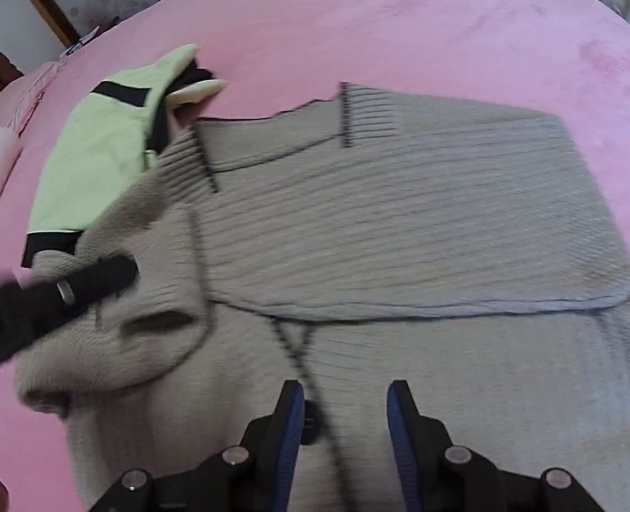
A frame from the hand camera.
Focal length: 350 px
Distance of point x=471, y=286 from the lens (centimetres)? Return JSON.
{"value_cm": 20.8}
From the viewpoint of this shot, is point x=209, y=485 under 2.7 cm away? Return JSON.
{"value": false}
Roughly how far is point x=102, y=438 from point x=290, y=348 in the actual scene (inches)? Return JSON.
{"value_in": 7.8}
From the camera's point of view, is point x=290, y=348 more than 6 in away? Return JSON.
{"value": true}
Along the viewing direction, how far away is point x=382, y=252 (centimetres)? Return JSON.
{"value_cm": 23.4}
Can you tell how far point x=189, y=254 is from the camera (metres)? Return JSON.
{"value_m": 0.276}
